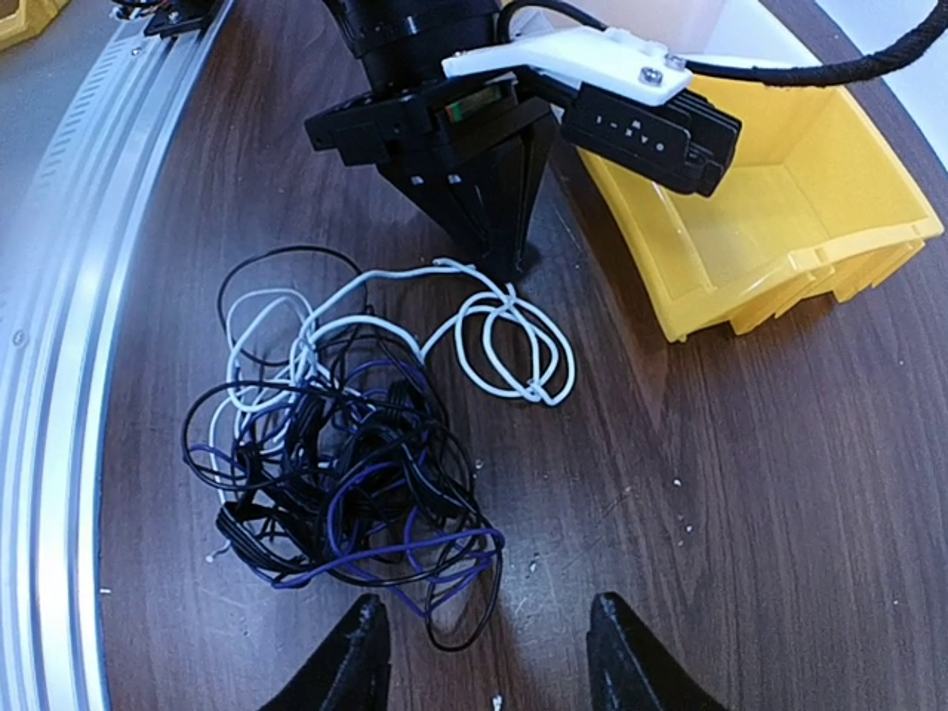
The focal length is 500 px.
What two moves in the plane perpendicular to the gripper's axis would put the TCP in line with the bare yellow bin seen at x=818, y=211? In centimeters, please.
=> right: 22.3 centimeters, then up: 6.3 centimeters
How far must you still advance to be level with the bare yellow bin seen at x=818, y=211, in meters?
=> 0.228 meters
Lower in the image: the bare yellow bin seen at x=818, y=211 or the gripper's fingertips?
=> the gripper's fingertips
